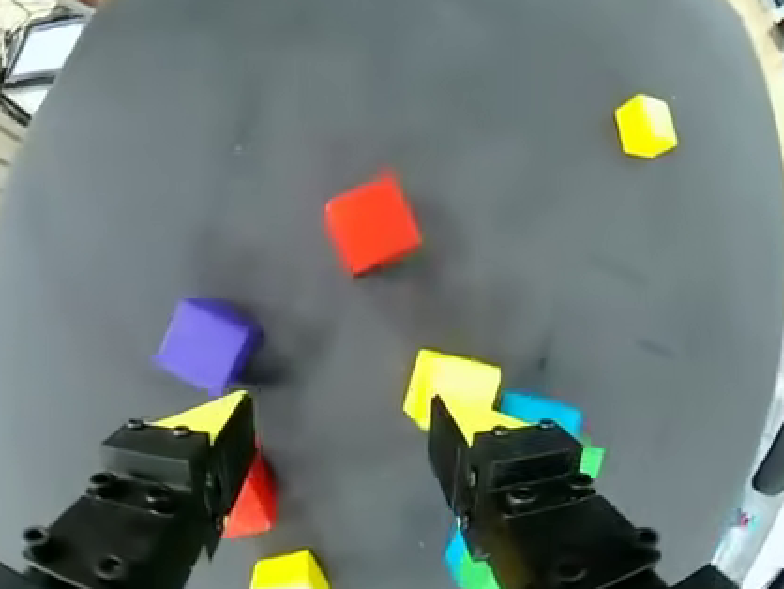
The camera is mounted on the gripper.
Operator: Quick one: in the image, is the blue cube located at (524, 407) right of the red cube located at (370, 220) or left of it?
Robot: Right.
Operator: Horizontally, relative to the blue cube located at (524, 407), is the purple cube located at (207, 344) left or right in the picture?
Robot: Left.
Operator: Quick one: the red cube located at (370, 220) narrower than 8 cm?
Robot: Yep.
Operator: Compared with the purple cube located at (207, 344), is the small yellow cube located at (466, 381) on the right or the left in the picture?
Robot: Right.
